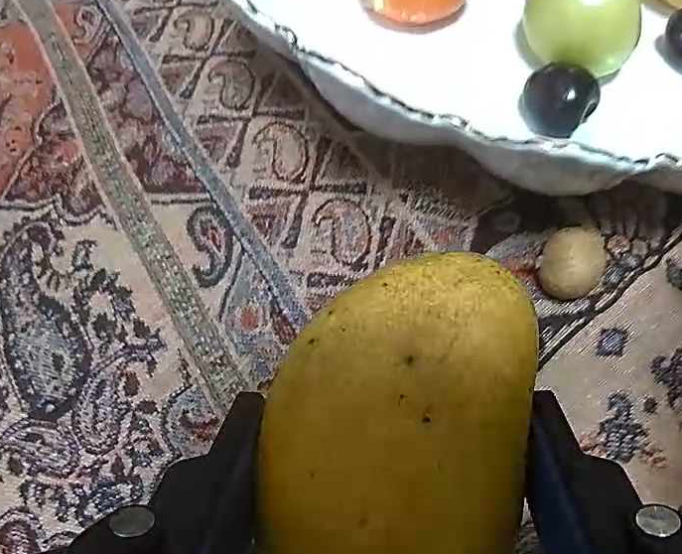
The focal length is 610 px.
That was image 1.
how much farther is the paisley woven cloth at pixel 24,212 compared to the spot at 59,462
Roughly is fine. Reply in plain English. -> Seen from the camera, the paisley woven cloth at pixel 24,212 lies further off than the spot at 59,462 by about 4 cm.
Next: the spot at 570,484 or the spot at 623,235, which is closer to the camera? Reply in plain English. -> Between the spot at 570,484 and the spot at 623,235, the one that comes first in depth is the spot at 570,484.
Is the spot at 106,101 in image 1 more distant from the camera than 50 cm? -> no
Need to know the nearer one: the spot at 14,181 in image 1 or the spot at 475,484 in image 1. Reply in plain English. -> Of the spot at 14,181 in image 1 and the spot at 475,484 in image 1, the shallower in depth is the spot at 475,484 in image 1.
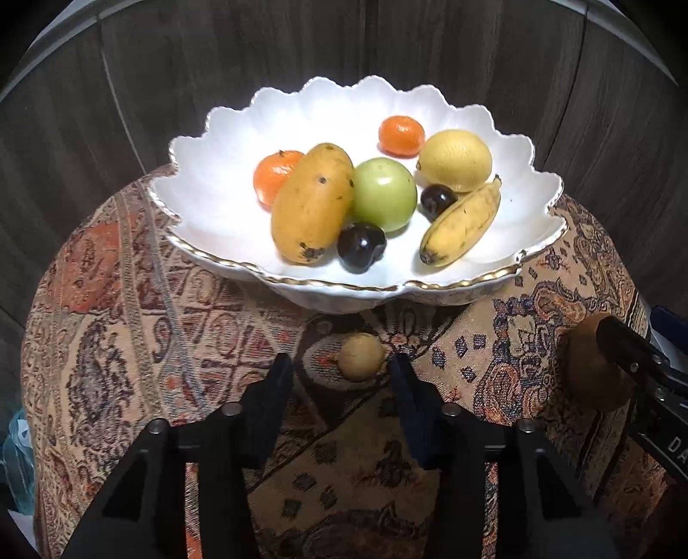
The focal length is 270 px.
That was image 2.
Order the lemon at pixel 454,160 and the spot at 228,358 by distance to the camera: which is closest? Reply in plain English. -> Measured from the camera, the closer of the lemon at pixel 454,160 and the spot at 228,358 is the spot at 228,358.
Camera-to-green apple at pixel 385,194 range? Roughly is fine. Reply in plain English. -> The green apple at pixel 385,194 lies at roughly 14 cm from the camera.
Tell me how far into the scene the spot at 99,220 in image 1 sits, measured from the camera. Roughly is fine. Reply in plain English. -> The range from the camera to the spot at 99,220 in image 1 is 21 cm.
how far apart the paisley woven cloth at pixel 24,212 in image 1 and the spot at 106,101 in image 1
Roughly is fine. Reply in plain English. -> The actual distance between the paisley woven cloth at pixel 24,212 in image 1 and the spot at 106,101 in image 1 is close to 6 cm.
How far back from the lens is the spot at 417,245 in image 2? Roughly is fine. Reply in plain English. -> Seen from the camera, the spot at 417,245 in image 2 lies at a depth of 17 cm.
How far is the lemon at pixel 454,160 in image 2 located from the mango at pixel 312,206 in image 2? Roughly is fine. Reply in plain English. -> The distance separating the lemon at pixel 454,160 in image 2 and the mango at pixel 312,206 in image 2 is roughly 12 cm.
